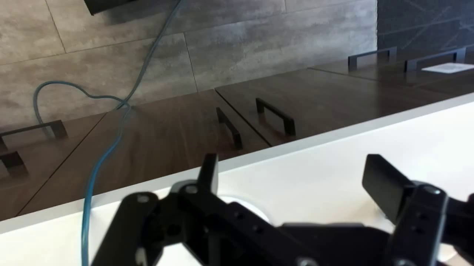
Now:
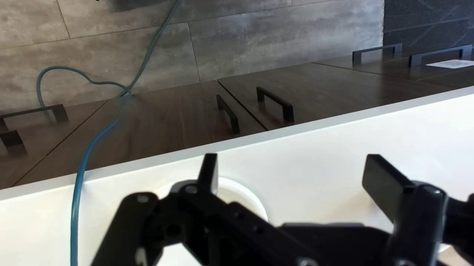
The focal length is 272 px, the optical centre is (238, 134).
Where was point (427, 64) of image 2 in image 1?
[422, 68]
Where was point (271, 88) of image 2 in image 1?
[270, 98]
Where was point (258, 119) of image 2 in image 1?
[259, 132]
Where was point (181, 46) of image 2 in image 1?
[178, 56]
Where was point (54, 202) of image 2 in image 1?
[64, 230]
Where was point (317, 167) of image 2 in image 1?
[322, 181]
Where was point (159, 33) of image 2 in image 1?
[155, 45]
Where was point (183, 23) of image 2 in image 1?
[178, 33]
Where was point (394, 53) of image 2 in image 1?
[388, 57]
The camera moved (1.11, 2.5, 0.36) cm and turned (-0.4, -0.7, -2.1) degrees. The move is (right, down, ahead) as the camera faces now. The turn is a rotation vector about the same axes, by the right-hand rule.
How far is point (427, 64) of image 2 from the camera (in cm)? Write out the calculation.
Same point in image 1: (422, 68)
Lens distortion: small
Corrected for the turn = (422, 68) rotated by (0.4, 0.7, 2.1) degrees = (430, 72)
Shift in y = 72 - 64 = 8 px, too small to triangulate
Depth by eye ≈ 80.7 cm
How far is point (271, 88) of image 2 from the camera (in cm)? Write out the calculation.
Same point in image 1: (270, 98)
Lens distortion: small
Corrected for the turn = (270, 98) rotated by (0.4, 0.7, 2.1) degrees = (275, 97)
Shift in y = 97 - 88 = 9 px, too small to triangulate
Depth by eye ≈ 81.1 cm
